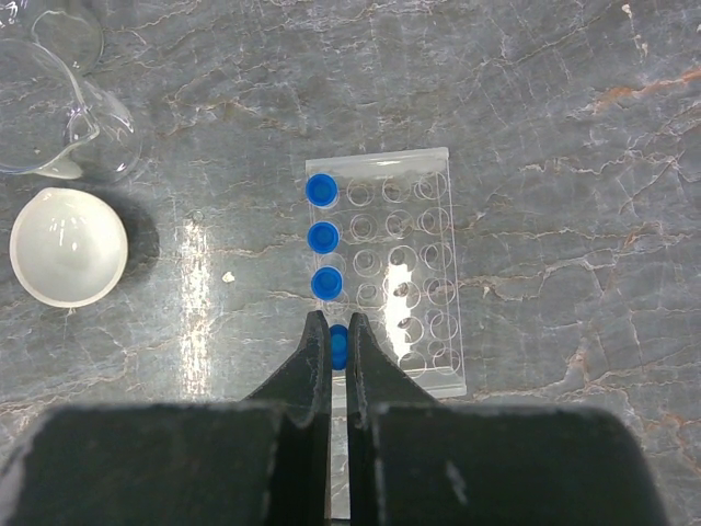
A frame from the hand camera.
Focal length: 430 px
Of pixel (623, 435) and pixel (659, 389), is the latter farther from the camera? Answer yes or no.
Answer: yes
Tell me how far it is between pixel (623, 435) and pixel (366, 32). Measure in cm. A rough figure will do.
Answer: That's roughly 27 centimetres.
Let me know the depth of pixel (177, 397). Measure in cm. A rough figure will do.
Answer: Close to 26 centimetres.
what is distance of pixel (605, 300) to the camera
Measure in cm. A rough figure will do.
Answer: 26 centimetres or so.
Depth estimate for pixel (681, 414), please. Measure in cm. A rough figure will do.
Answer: Estimated at 27 centimetres.
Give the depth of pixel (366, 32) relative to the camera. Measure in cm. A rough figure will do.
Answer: I'd estimate 25 centimetres.
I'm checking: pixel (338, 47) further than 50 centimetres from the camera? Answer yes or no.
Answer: no
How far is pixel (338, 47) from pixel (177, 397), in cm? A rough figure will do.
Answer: Around 23 centimetres, point to point.
